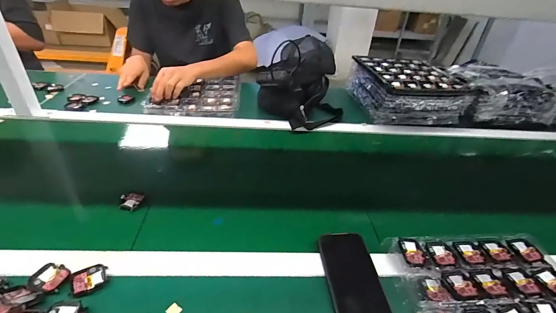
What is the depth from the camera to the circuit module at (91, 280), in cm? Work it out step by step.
Edges: (71, 286), (106, 274)
Actual size across the view ≈ 5.2 cm
Size in the image = √((106 - 71)² + (286 - 274)²) = 37 px
Focal length ≈ 300 px
Distance = focal length · actual size / size in the image = 300 · 5.2 / 37 = 42.2 cm
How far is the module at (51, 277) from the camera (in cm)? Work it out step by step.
Edges: (61, 264), (36, 291)
Actual size across the view ≈ 5.0 cm
Size in the image = √((61 - 36)² + (291 - 264)²) = 37 px
Distance = focal length · actual size / size in the image = 300 · 5.0 / 37 = 40.5 cm
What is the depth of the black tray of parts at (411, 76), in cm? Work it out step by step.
Edges: (352, 57), (469, 91)
Actual size across the view ≈ 37.8 cm
Size in the image = √((469 - 352)² + (91 - 57)²) = 122 px
Distance = focal length · actual size / size in the image = 300 · 37.8 / 122 = 93.0 cm
